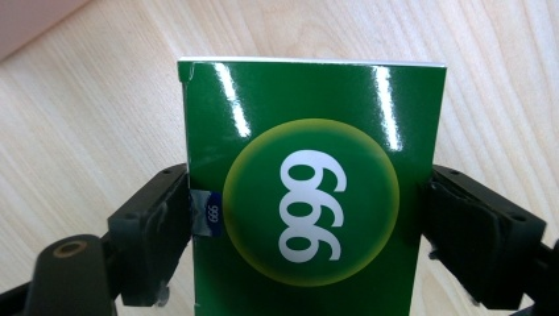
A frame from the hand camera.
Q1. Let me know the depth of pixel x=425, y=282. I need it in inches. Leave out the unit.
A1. 7.4

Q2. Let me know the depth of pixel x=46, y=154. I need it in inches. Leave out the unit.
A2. 6.4

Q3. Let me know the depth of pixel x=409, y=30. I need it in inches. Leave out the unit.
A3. 6.0

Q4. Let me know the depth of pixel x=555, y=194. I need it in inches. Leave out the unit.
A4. 6.9

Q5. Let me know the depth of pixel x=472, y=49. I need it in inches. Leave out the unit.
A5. 6.1

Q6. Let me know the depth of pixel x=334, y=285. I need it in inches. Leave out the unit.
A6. 3.4

